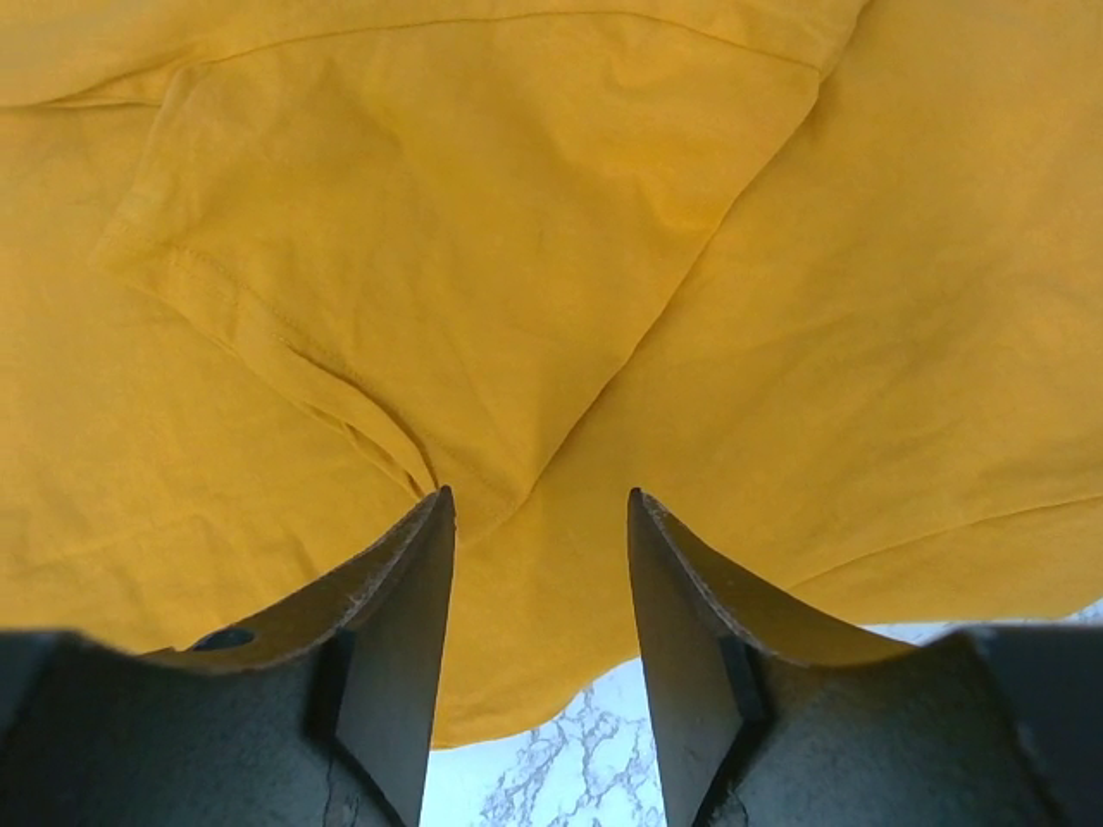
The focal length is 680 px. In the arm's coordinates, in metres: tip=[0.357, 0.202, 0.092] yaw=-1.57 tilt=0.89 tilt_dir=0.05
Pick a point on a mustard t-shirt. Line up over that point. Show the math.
Mustard t-shirt: pixel (755, 262)
Spot straight below the gripper: (554, 483)
Offset right in the picture ≈ 0.066 m
Offset up in the picture ≈ 0.071 m
Picture right, in the arm's axes = (cos(yaw), sin(yaw)) = (cos(-1.57), sin(-1.57)) = (0.001, -1.000)
Picture up, in the arm's axes = (-sin(yaw), cos(yaw)) = (1.000, 0.001)
Move = offset right * picture right + offset up * picture up = 0.066 * (0.001, -1.000) + 0.071 * (1.000, 0.001) = (0.071, -0.066) m
Goal = tip + move = (0.357, 0.202) + (0.071, -0.066) = (0.428, 0.136) m
Distance to move = sqrt(0.071^2 + (-0.066)^2) = 0.097 m
Lined up before the move (within 0.02 m)? 0.097 >= 0.02, so no
